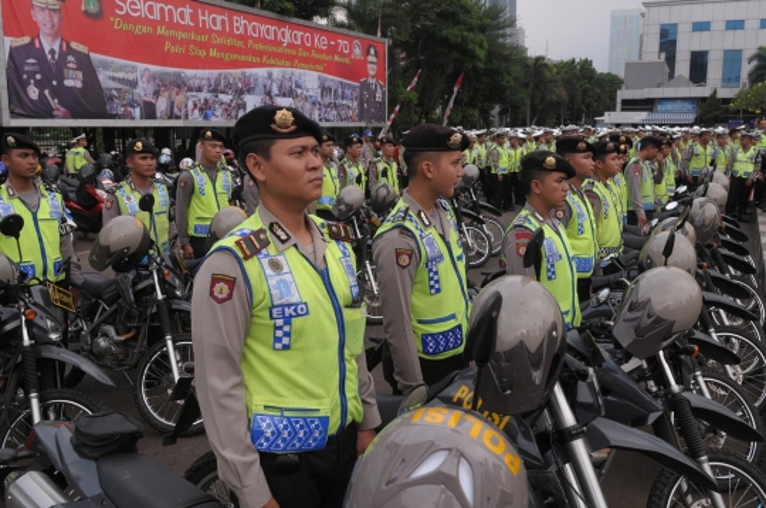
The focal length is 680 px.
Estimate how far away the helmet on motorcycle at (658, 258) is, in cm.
404.7
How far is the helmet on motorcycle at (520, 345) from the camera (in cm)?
177.3
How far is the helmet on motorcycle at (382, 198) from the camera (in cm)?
772.7
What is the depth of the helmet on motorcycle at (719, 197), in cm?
673.2
